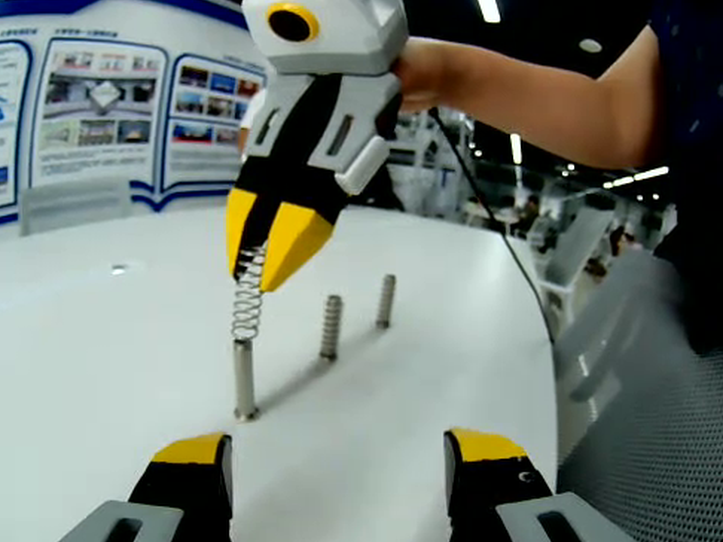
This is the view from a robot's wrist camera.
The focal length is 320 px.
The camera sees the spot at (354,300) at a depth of 408 mm.
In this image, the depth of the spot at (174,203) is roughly 2042 mm.
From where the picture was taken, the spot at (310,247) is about 152 mm away.
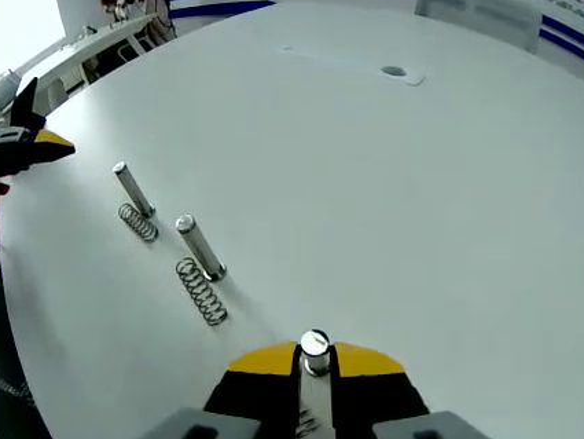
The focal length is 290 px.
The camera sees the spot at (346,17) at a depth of 669 mm.
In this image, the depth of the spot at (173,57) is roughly 560 mm.
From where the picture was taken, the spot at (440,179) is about 236 mm away.
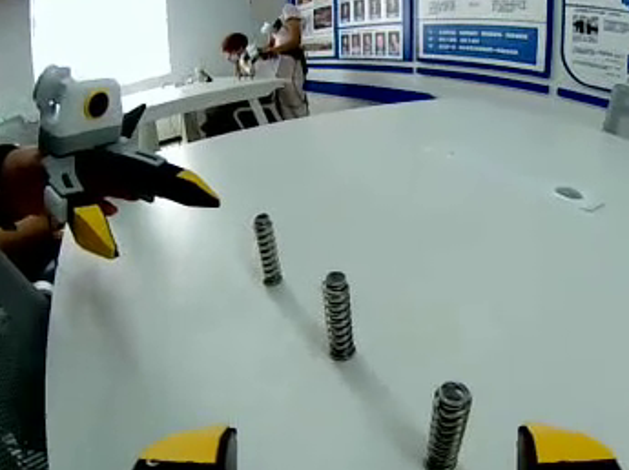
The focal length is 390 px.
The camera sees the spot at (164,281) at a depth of 327 mm.
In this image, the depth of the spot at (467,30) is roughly 2216 mm.
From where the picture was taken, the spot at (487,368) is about 203 mm away.
